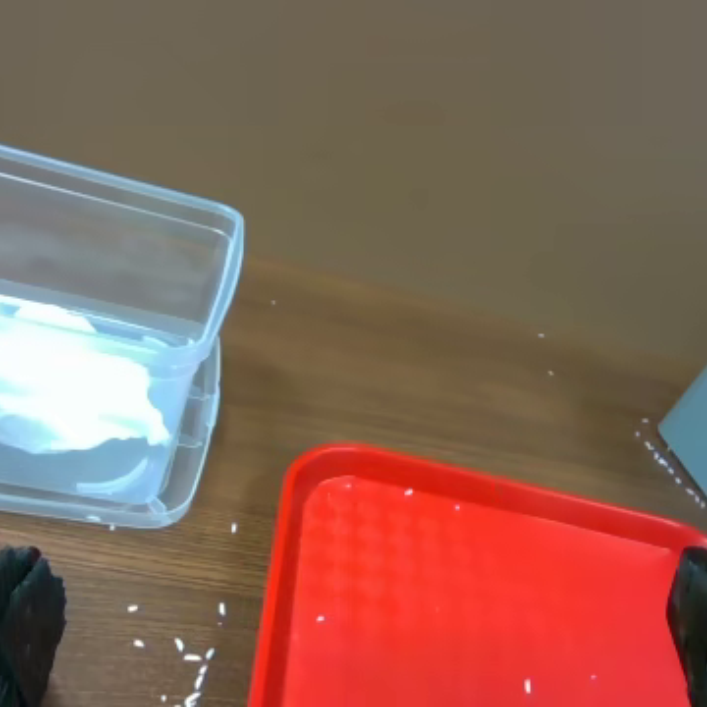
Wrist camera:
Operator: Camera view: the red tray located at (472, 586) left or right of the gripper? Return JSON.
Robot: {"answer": "right"}
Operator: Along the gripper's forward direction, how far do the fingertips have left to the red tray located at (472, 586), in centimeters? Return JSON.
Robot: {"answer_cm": 17.8}
